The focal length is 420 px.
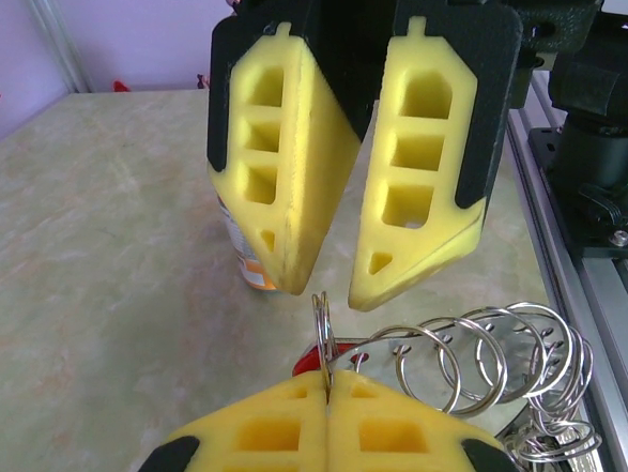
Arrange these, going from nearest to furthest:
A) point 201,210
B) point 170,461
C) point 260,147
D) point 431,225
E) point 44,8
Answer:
1. point 170,461
2. point 431,225
3. point 260,147
4. point 201,210
5. point 44,8

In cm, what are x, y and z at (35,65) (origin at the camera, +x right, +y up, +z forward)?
(-46.6, 28.5, 70.8)

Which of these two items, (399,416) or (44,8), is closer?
(399,416)

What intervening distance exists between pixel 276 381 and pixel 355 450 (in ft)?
0.755

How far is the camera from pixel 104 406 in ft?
0.921

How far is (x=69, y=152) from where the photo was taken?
0.577 metres

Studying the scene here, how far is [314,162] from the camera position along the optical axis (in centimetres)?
11.2

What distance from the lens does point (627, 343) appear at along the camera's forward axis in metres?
0.271

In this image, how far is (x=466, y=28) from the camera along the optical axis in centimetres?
8.3

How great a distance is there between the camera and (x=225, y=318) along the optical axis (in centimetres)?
32.6

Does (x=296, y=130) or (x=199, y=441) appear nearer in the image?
(x=199, y=441)

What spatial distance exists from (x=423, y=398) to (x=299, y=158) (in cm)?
20.2

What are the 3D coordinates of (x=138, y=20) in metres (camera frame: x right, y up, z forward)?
(-0.292, 0.358, 0.700)

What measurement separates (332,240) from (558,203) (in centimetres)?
20.5

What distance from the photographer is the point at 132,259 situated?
15.39 inches

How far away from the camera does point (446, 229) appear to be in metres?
0.089

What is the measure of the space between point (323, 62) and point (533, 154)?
0.407 meters

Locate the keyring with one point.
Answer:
(409,330)
